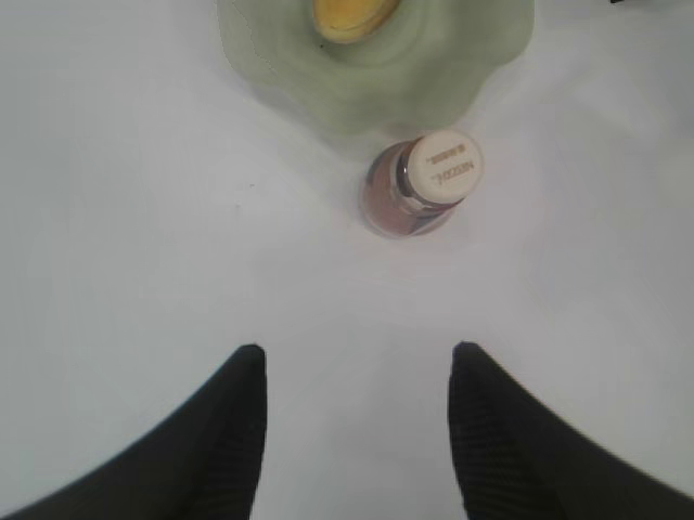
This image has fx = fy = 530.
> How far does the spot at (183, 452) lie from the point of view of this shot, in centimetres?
8
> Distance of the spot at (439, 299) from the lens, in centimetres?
39
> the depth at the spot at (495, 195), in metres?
0.40
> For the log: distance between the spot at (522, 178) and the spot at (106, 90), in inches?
12
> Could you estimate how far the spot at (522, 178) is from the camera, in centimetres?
40
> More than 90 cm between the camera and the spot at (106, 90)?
No.
